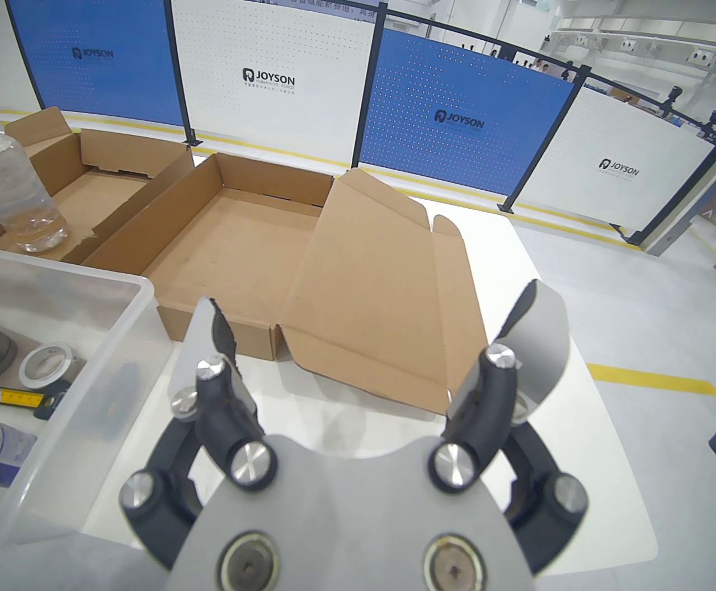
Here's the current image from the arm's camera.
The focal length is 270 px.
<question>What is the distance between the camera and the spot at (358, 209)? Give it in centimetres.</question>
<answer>43.1 centimetres</answer>
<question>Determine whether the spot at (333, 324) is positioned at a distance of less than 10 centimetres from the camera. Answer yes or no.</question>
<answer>no</answer>
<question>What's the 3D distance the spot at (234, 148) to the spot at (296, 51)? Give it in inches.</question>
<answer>37.1 inches</answer>
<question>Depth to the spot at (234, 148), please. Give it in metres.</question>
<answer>2.333 metres</answer>
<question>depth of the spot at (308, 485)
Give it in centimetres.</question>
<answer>5.5 centimetres</answer>
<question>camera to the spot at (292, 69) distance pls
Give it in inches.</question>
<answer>75.9 inches</answer>
